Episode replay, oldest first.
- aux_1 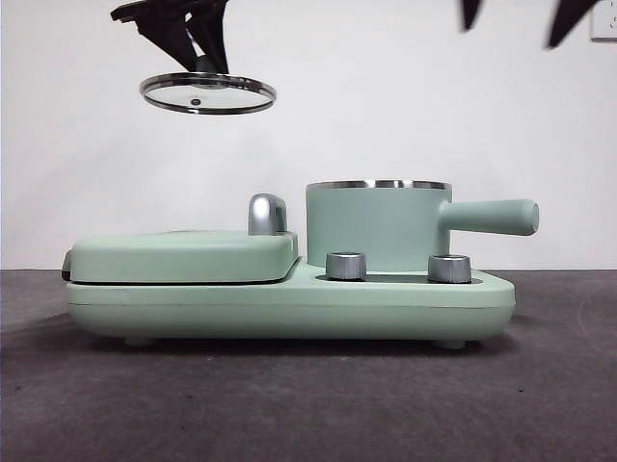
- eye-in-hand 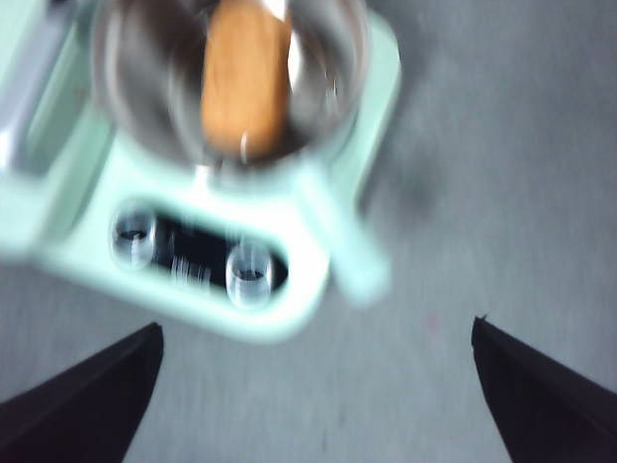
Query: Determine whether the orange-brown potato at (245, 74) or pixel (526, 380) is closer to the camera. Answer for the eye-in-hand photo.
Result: Pixel (526, 380)
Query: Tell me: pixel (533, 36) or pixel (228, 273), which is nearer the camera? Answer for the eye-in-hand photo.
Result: Pixel (228, 273)
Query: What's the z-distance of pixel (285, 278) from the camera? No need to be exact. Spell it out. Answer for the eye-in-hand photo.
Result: Thirty-two centimetres
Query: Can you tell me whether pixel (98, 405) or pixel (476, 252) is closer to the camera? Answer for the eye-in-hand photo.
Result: Pixel (98, 405)
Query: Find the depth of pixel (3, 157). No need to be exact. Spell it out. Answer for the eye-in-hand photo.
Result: Twenty-seven centimetres
